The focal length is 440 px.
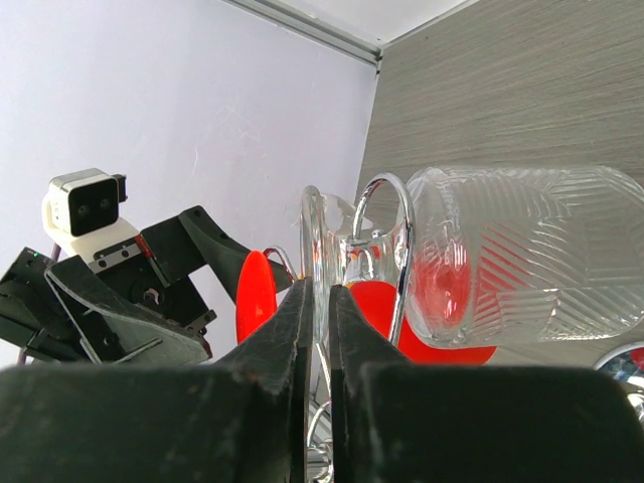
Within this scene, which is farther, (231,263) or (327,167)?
(327,167)

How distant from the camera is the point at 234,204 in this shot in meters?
0.82

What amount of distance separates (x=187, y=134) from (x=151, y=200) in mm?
133

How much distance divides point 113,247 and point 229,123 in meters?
0.51

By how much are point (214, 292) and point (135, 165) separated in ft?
0.87

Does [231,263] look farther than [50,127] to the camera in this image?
No

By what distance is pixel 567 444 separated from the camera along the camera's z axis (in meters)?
0.03

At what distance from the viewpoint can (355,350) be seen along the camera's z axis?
0.287ft

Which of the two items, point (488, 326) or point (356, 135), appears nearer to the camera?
point (488, 326)

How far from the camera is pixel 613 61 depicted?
0.44 metres

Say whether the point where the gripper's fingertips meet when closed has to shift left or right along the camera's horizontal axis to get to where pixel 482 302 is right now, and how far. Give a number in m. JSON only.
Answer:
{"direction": "right", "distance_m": 0.054}

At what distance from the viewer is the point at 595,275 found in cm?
14.4

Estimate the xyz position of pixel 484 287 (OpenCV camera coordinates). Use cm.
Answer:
(5.4, 1.5, 14.3)

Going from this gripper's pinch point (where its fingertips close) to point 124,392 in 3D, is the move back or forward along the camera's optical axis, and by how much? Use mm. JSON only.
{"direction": "back", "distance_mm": 116}

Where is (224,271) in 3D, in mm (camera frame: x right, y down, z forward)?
(-81, 25, 365)

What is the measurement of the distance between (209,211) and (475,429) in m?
0.80

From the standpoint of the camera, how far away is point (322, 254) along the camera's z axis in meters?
0.14

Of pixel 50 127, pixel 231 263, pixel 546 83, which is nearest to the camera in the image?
pixel 231 263

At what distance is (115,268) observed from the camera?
1.102 ft

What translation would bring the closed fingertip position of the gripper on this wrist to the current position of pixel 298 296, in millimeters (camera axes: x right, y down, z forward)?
(-7, -1, -23)

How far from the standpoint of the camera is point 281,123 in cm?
84.8

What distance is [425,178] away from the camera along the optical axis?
6.36 inches

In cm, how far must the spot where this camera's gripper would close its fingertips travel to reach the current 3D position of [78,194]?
24.6

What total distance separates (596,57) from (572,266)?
430 millimetres

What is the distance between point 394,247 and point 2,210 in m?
0.72

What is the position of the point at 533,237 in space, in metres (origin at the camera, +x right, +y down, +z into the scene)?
(0.071, -0.001, 0.143)

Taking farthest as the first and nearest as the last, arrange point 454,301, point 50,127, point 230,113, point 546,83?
point 230,113
point 50,127
point 546,83
point 454,301
